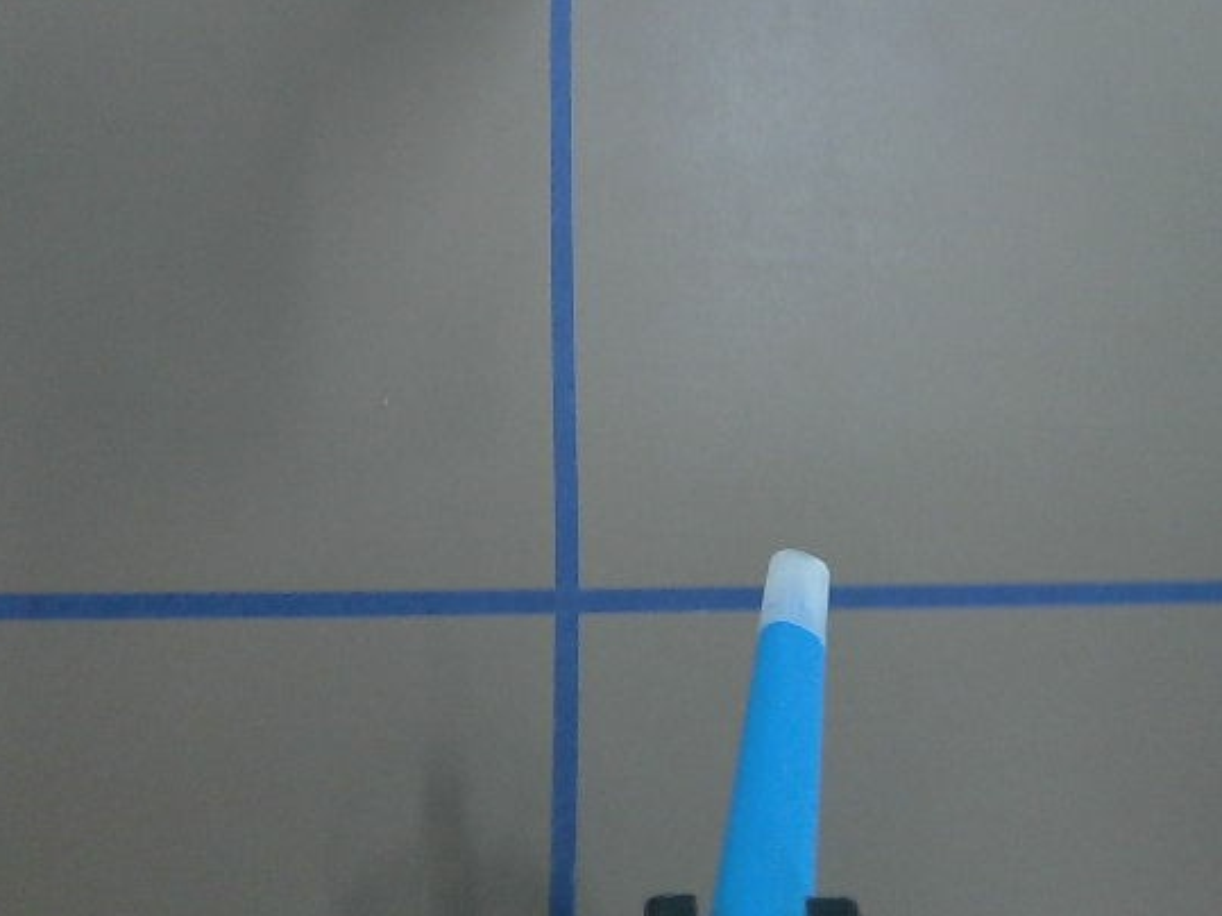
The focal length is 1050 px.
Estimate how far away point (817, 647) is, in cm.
23.5
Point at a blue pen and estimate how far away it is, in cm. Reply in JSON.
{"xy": [771, 844], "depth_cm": 17.4}
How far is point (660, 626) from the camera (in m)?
0.447
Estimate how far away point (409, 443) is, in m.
0.452
